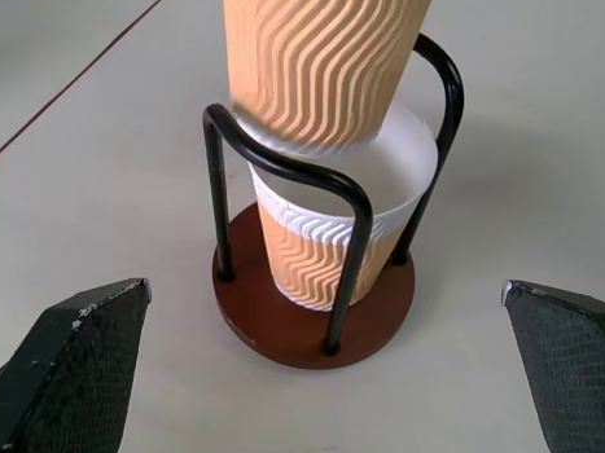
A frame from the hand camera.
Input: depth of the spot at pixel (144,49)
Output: That's 35.5 cm.
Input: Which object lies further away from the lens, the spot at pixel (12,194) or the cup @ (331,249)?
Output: The farther one is the spot at pixel (12,194).
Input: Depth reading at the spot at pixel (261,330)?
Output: The depth is 23.0 cm.
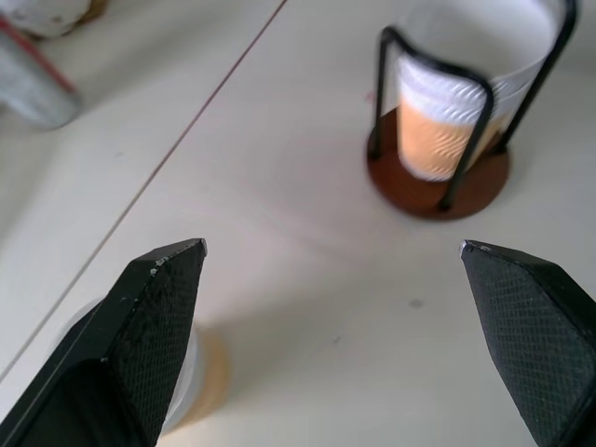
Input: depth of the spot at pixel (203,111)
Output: That's 31.5 cm.
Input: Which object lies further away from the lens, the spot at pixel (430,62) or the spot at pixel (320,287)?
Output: The farther one is the spot at pixel (320,287).
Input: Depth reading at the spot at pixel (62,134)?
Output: The depth is 32.7 cm.
